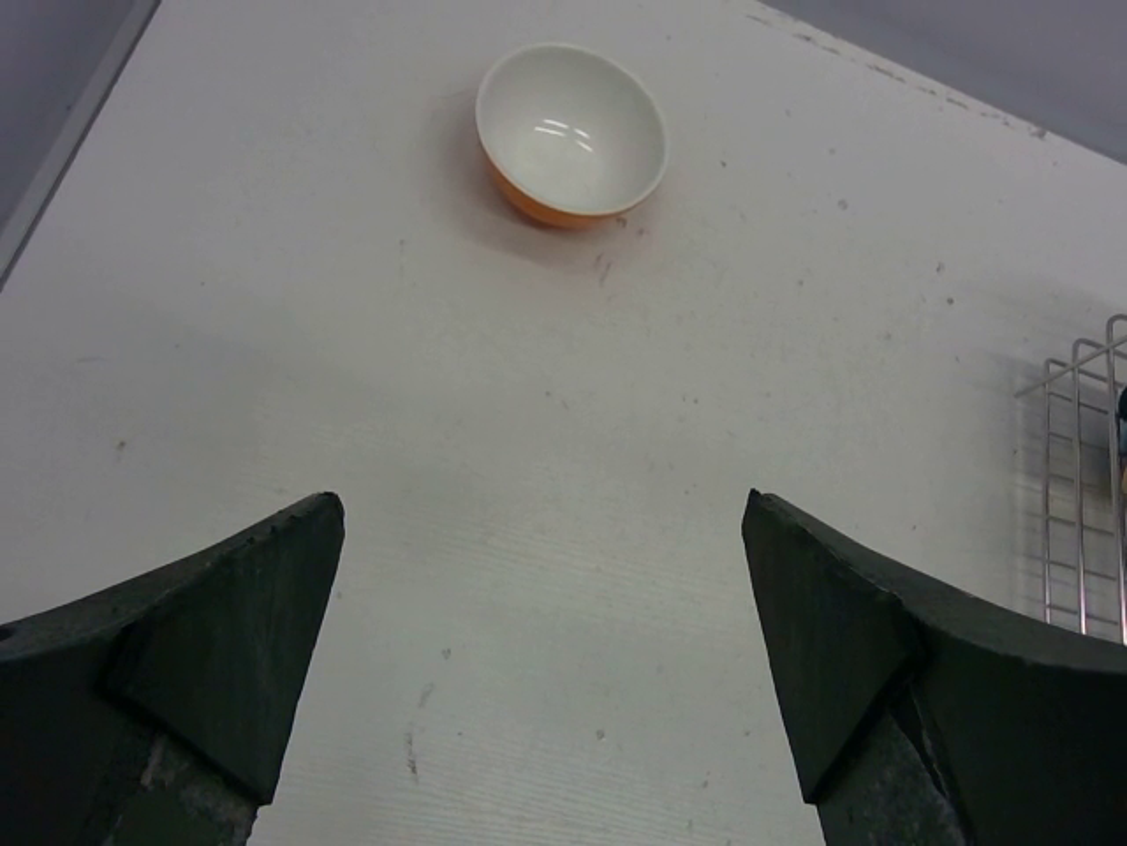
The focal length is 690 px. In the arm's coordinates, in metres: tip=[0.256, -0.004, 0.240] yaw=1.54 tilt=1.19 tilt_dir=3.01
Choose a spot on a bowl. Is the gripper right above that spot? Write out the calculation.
Bowl: pixel (569, 127)
Where the gripper would land: (440, 614)
Error right in the image: about 0.061 m
Error up in the image: about 0.311 m
Image right, in the arm's axes = (cos(yaw), sin(yaw)) = (cos(1.54), sin(1.54)) = (0.031, 1.000)
Image up, in the arm's axes = (-sin(yaw), cos(yaw)) = (-1.000, 0.031)
Move = error right * image right + error up * image up = 0.061 * (0.031, 1.000) + 0.311 * (-1.000, 0.031) = (-0.309, 0.071) m
New position = tip + move = (0.256, -0.004) + (-0.309, 0.071) = (-0.053, 0.067) m
Length of the move = sqrt((-0.309)^2 + 0.071^2) = 0.317 m
Lined up (within 0.02 m)? 0.317 >= 0.02, so no
